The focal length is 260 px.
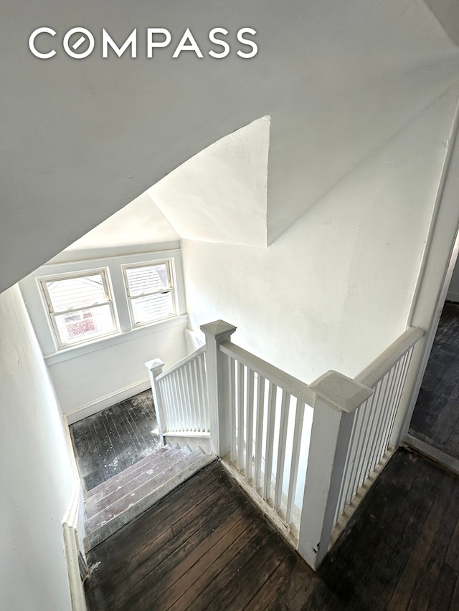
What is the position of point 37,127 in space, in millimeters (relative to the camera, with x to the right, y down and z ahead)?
(-571, -532, 788)

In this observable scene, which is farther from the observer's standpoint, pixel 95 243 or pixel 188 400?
pixel 95 243

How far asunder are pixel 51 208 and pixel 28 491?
1122mm

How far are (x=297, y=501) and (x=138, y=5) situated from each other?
314 cm

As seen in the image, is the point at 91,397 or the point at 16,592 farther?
the point at 91,397

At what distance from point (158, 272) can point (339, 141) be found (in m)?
3.55

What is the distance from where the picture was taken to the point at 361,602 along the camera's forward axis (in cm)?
118

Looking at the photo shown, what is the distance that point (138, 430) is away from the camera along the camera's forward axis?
407 centimetres

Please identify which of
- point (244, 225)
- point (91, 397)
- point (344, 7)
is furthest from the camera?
point (91, 397)

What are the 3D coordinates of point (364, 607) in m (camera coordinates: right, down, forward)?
(0.60, 1.34, 1.17)

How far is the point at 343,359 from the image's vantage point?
2264 millimetres

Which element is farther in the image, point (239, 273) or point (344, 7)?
point (239, 273)

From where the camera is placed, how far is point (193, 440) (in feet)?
8.61

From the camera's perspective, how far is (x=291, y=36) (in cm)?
96

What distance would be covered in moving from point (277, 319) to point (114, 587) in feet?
7.29

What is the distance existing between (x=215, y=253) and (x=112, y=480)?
9.73 feet

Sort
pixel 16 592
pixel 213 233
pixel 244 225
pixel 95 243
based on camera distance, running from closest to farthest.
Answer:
pixel 16 592, pixel 244 225, pixel 213 233, pixel 95 243

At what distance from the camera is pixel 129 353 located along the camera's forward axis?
14.8 feet

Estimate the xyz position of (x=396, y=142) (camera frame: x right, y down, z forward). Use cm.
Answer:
(102, -99, 161)

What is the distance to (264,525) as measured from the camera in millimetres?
1465

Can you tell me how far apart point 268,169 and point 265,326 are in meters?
1.78

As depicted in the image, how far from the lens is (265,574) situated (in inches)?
50.5

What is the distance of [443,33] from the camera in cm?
105
